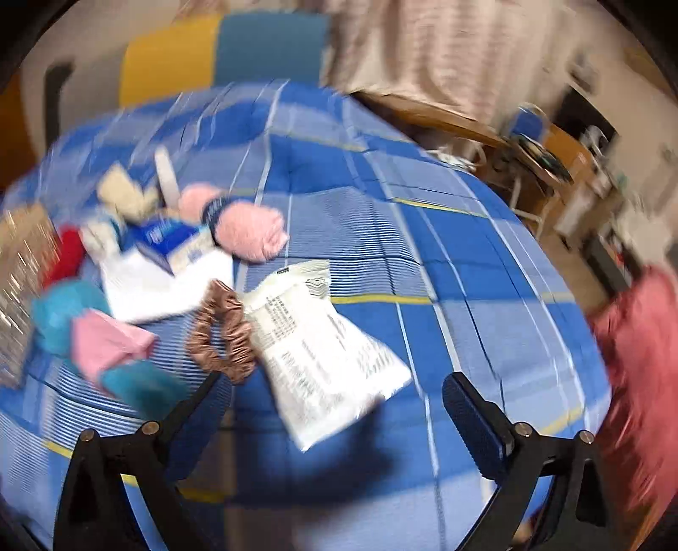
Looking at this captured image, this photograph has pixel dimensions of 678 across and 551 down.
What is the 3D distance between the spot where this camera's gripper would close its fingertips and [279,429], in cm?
6.2

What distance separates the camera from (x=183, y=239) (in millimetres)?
194

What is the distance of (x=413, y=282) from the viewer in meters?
0.238

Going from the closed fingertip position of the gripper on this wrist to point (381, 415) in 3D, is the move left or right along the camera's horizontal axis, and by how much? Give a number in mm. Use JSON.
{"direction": "right", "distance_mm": 28}

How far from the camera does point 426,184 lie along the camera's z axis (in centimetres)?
36.7

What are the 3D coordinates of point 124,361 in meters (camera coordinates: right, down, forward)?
(-0.130, 0.040, 0.117)

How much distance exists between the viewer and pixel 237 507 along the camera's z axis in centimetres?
11.0

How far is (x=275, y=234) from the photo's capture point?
0.218 m

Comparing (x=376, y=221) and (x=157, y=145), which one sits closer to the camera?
(x=376, y=221)

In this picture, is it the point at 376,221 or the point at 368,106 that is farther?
the point at 368,106

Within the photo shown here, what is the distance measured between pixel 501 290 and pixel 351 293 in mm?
180

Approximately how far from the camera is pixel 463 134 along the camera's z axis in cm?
69.9

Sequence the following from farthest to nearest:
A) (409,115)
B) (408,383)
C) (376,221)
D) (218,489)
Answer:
(409,115) > (376,221) > (408,383) > (218,489)

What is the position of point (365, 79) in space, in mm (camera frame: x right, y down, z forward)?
(115, -869, 769)

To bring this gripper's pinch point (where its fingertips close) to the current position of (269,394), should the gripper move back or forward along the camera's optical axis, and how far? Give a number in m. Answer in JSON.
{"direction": "forward", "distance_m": 0.029}

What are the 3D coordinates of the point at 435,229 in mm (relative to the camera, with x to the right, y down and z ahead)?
(122, -83, 298)

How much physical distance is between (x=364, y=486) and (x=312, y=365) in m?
0.086

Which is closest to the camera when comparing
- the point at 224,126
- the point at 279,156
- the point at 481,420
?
the point at 481,420

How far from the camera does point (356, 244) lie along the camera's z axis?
0.256 metres

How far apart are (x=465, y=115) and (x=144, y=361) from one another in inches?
52.28

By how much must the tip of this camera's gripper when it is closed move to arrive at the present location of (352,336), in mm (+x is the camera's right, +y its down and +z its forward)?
(8, -11, 33)

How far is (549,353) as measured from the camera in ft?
0.698

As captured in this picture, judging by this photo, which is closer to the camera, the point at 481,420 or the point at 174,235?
the point at 481,420

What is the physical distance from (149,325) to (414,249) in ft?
0.872

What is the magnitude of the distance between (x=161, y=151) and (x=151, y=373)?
0.905ft

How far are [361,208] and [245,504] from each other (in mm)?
302

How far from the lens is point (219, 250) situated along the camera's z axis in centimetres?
22.6
